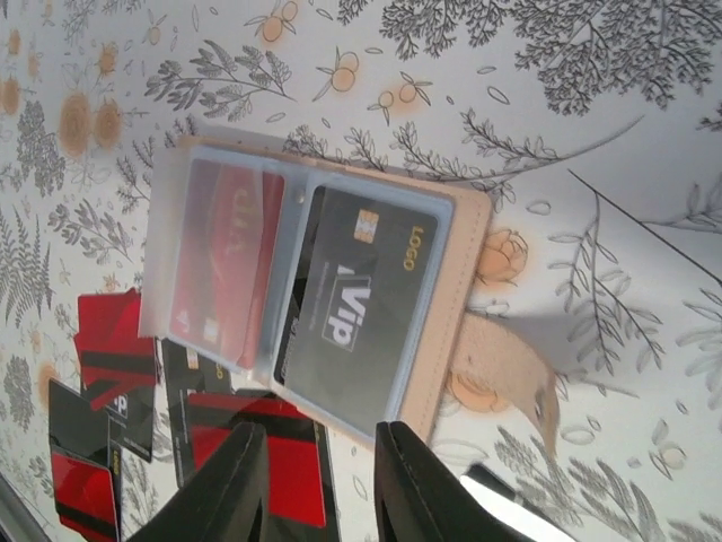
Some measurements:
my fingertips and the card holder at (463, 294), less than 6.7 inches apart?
yes
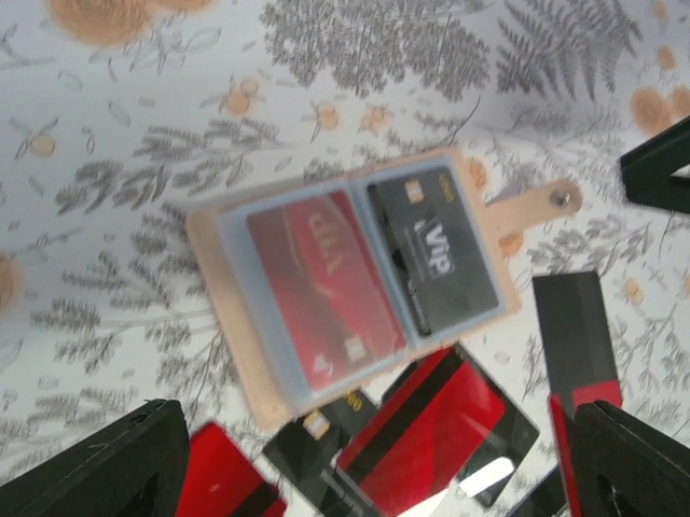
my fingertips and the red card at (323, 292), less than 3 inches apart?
no
